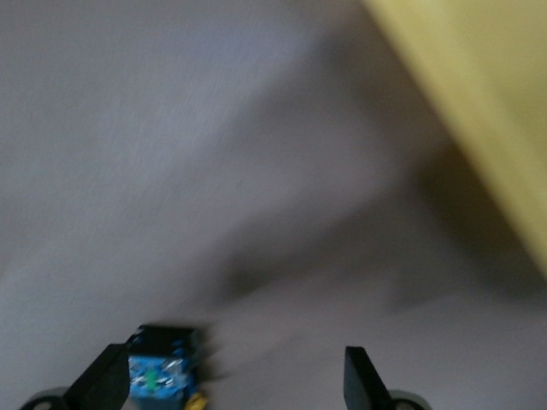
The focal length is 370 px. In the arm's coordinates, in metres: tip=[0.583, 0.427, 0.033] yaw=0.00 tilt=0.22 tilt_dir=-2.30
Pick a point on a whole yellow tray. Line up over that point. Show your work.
Whole yellow tray: pixel (486, 48)
Going straight down, the gripper lands at: (255, 305)
Error right in the image ≈ 0.099 m
Error up in the image ≈ 0.127 m
Image right, in the arm's axes = (cos(yaw), sin(yaw)) = (cos(0.00), sin(0.00)) = (1.000, 0.000)
Image up, in the arm's axes = (-sin(yaw), cos(yaw)) = (0.000, 1.000)
Move = error right · image right + error up · image up = 0.099 · (1.000, 0.000) + 0.127 · (0.000, 1.000) = (0.099, 0.127) m
Target = tip + move = (0.583, 0.427) + (0.099, 0.127) = (0.682, 0.554) m
Length of the move = √(0.099² + 0.127²) = 0.161 m
Lined up before the move (within 0.02 m)? 0.161 ≥ 0.02, so no
